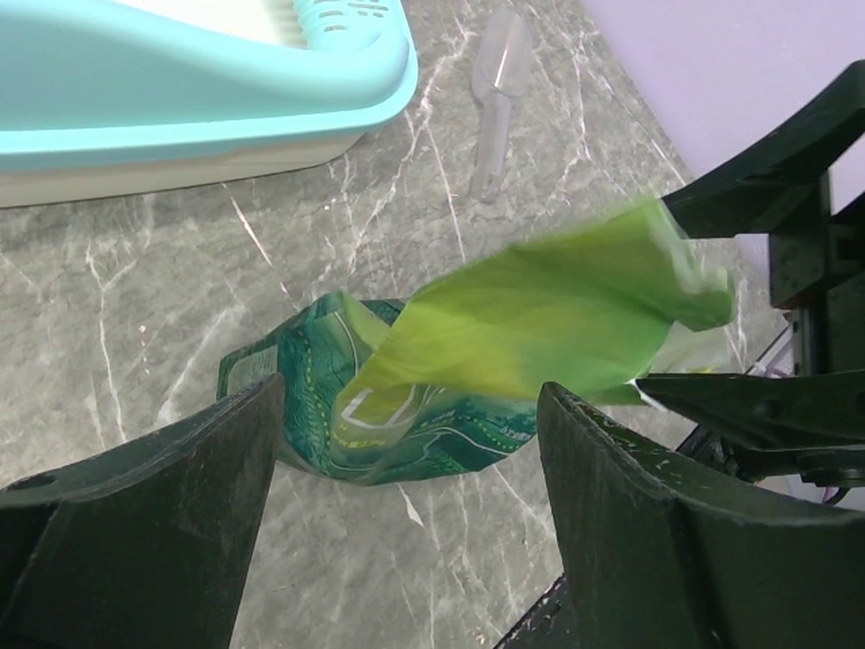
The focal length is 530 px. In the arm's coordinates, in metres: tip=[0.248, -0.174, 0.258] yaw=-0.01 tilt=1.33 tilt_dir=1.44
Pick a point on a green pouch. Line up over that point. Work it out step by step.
Green pouch: at (596, 307)
Spot straight below the gripper: (259, 488)
Gap right in the picture ~ 0.079 m
Gap up in the picture ~ 0.047 m
Picture right, in the arm's axes = (cos(yaw), sin(yaw)) = (cos(-0.01), sin(-0.01)) = (1.000, -0.010)
Picture up, in the arm's axes = (-sin(yaw), cos(yaw)) = (0.010, 1.000)
Move = gap right * picture right + gap up * picture up = 0.079 * (1.000, -0.010) + 0.047 * (0.010, 1.000) = (0.079, 0.046) m
Target = tip + move = (0.248, -0.174) + (0.079, 0.046) = (0.327, -0.128) m
Length of the move = sqrt(0.079**2 + 0.046**2) = 0.091 m
Lined up already (within 0.02 m)? 0.091 >= 0.02, so no
